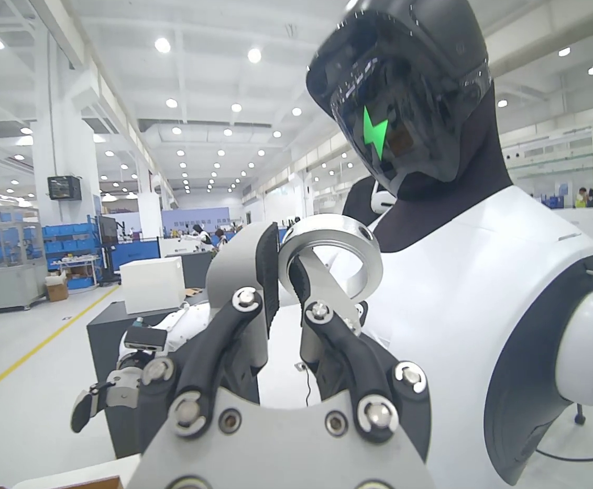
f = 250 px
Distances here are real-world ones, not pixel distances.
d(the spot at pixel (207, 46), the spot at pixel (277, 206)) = 403.6 centimeters
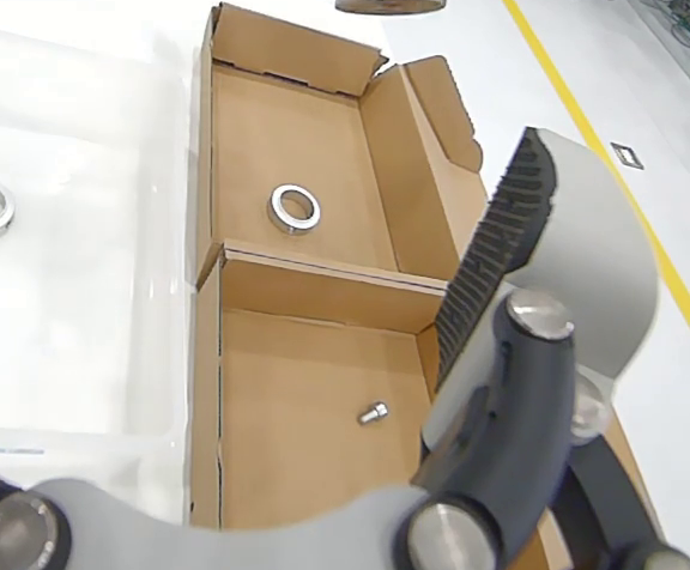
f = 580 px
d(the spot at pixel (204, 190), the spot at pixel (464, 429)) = 40.0 centimeters
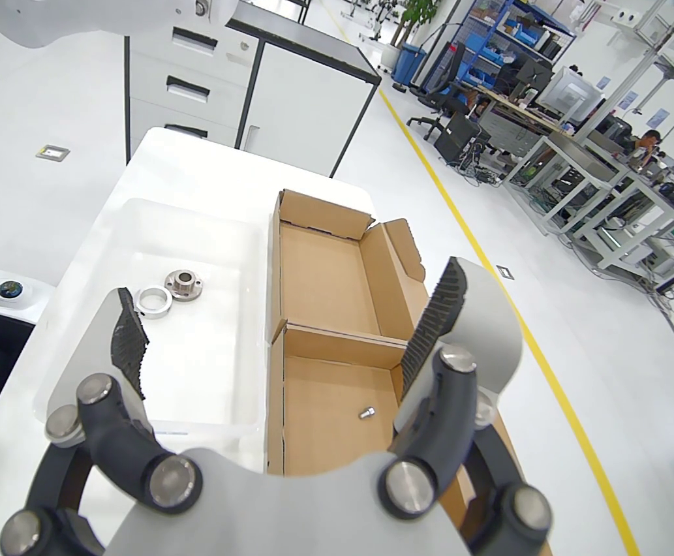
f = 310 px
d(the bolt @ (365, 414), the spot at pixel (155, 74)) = 106.3 centimeters
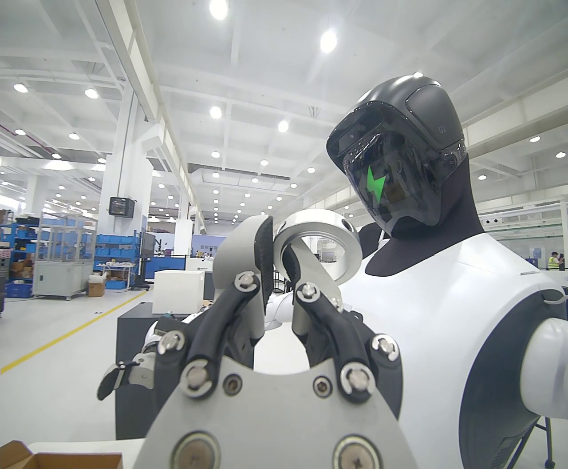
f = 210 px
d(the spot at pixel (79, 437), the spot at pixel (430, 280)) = 227.6 centimeters
